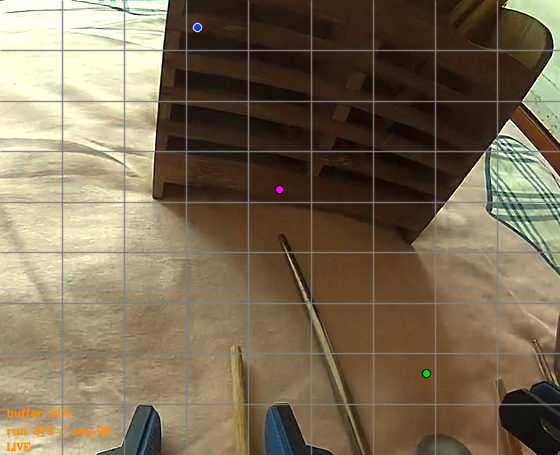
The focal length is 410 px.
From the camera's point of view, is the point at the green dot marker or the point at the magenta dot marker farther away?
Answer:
The point at the magenta dot marker.
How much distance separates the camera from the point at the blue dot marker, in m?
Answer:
0.135 m.
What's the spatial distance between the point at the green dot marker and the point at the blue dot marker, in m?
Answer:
0.167 m.
